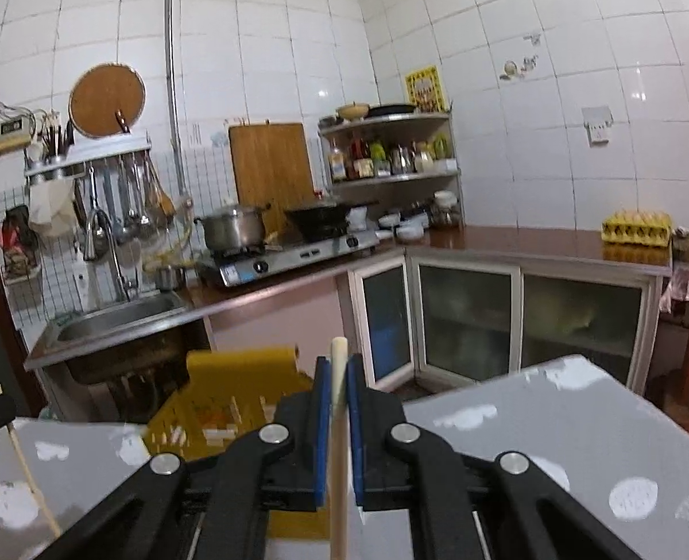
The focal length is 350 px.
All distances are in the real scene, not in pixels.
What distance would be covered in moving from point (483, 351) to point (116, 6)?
2407 millimetres

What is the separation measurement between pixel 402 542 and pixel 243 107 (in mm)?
1839

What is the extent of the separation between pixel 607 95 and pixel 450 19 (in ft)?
3.203

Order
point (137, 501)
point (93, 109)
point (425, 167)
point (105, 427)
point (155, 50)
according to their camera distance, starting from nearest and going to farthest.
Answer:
1. point (137, 501)
2. point (105, 427)
3. point (93, 109)
4. point (155, 50)
5. point (425, 167)

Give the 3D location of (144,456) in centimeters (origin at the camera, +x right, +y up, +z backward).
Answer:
(-26.0, -23.3, -36.8)

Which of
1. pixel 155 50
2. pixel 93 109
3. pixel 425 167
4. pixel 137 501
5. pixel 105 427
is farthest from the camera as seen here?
pixel 425 167

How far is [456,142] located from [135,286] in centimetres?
178.1

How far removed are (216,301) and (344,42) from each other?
1860mm

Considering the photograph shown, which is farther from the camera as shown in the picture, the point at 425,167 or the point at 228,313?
the point at 425,167

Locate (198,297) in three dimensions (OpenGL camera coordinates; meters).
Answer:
(-0.506, -0.064, -1.161)

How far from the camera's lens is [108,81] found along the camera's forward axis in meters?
1.143

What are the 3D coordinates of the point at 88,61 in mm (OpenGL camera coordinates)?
(-1178, 1002, -1072)

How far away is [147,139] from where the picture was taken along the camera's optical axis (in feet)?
4.284

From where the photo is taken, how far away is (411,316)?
1.623 metres

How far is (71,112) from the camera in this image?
1069mm

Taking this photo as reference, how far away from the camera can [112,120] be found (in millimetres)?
1204

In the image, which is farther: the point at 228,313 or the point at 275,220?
the point at 275,220

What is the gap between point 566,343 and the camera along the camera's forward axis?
3.591 feet

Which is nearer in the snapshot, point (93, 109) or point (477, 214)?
point (93, 109)

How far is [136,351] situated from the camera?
0.984 meters

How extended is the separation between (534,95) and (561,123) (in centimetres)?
19.3

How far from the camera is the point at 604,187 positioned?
1.242 metres

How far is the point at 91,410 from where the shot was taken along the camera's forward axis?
3.851 feet
